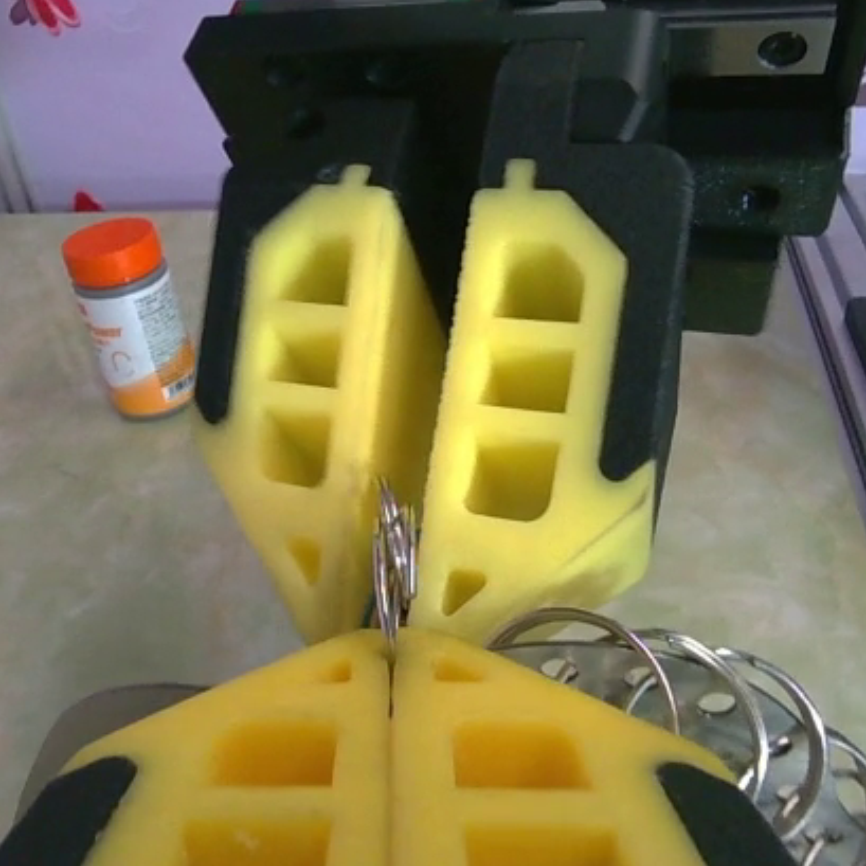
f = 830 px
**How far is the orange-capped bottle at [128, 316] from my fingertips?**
roughly 38.8 centimetres

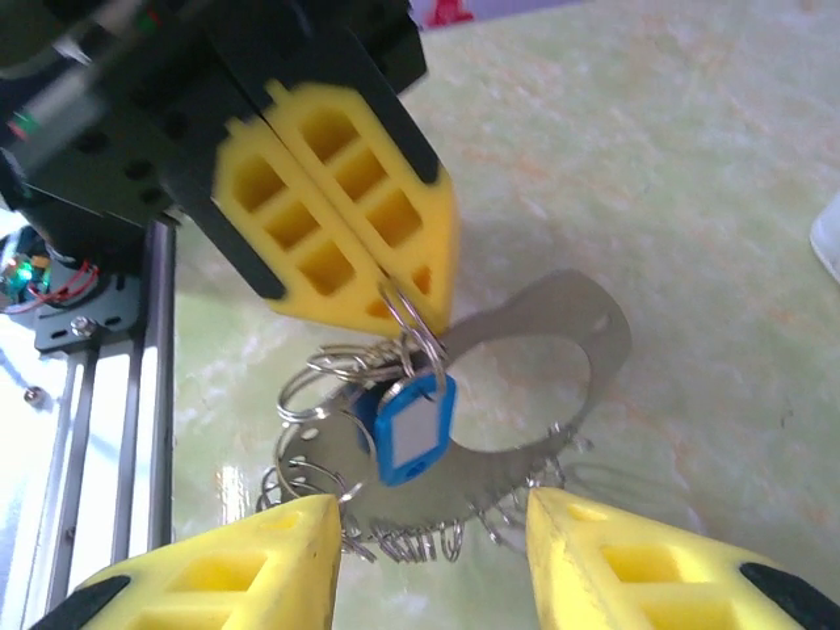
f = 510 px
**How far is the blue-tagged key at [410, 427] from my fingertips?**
roughly 4.3 centimetres

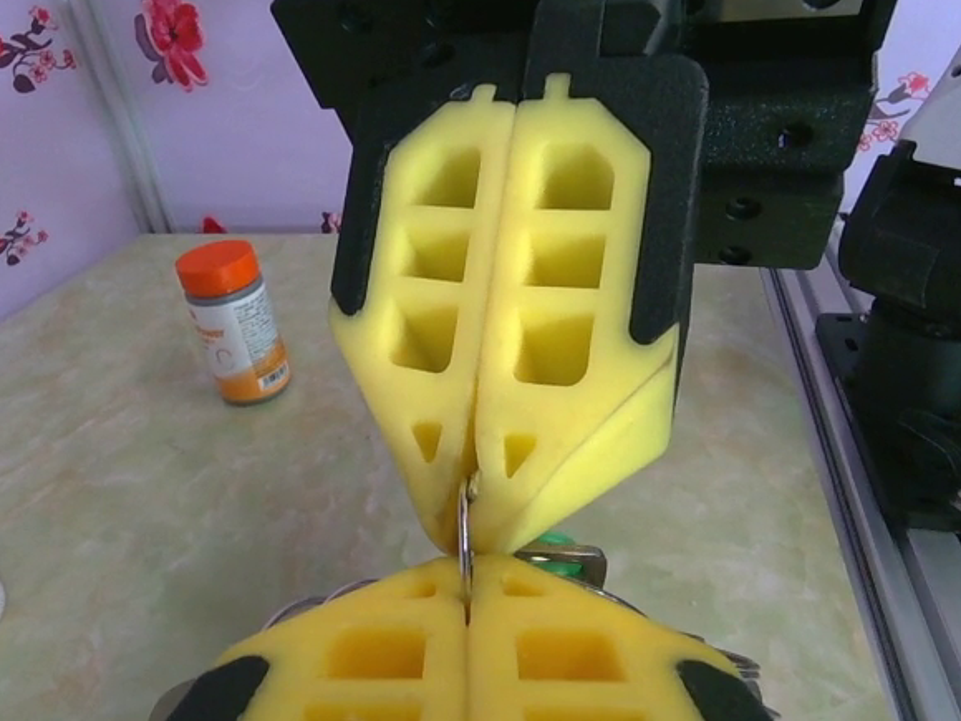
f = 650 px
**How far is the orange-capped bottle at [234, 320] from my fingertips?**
roughly 37.5 centimetres

